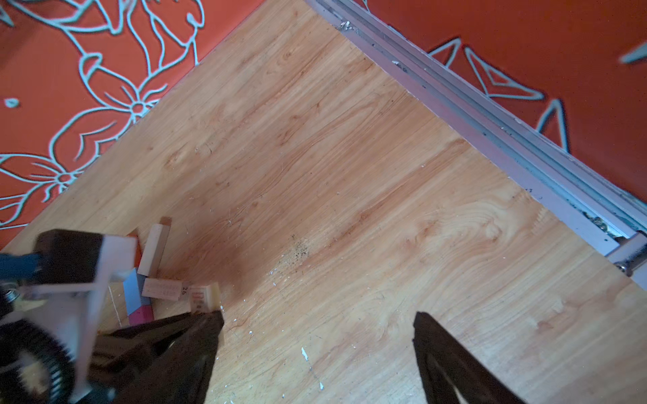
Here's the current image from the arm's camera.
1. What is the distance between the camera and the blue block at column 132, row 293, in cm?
35 cm.
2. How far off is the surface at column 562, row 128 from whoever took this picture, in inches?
10 in.
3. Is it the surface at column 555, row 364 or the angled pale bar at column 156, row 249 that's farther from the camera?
The angled pale bar at column 156, row 249.
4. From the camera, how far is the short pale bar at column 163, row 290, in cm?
33 cm.
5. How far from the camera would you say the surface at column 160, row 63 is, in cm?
47 cm.
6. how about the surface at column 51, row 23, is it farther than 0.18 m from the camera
Yes.
